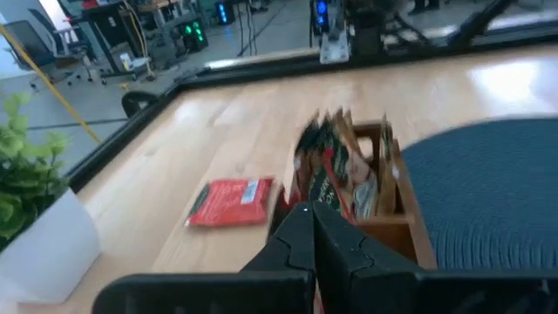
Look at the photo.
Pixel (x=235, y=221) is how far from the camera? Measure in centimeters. around 24.4 centimeters
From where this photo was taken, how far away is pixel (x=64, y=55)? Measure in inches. around 162.6 inches
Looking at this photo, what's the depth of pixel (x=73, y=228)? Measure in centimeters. around 21.5 centimeters
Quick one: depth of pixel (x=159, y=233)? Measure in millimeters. around 258 millimeters
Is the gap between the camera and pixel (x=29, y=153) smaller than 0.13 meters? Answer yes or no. no
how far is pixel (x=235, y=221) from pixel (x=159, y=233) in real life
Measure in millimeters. around 75 millimeters
